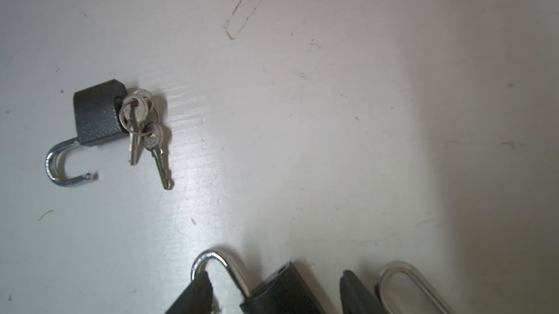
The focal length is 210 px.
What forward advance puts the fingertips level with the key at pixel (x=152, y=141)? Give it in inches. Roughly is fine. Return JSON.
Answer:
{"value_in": 2}
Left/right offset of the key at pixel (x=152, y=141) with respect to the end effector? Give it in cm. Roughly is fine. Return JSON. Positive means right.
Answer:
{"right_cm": -7}
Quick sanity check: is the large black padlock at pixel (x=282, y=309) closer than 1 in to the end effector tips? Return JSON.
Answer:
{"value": true}
